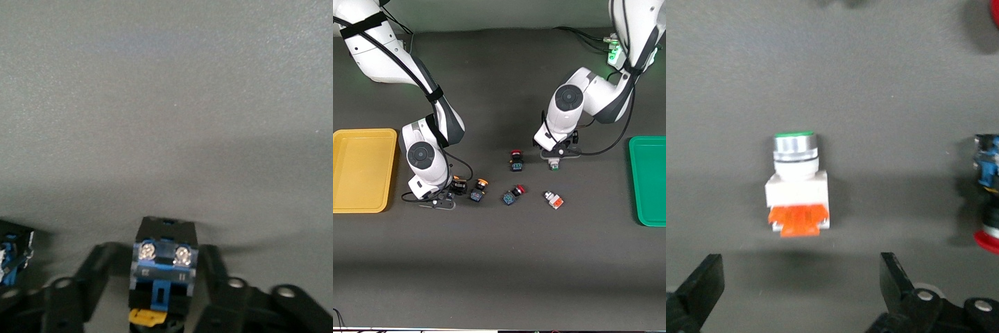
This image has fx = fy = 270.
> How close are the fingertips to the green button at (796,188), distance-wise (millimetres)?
51 millimetres
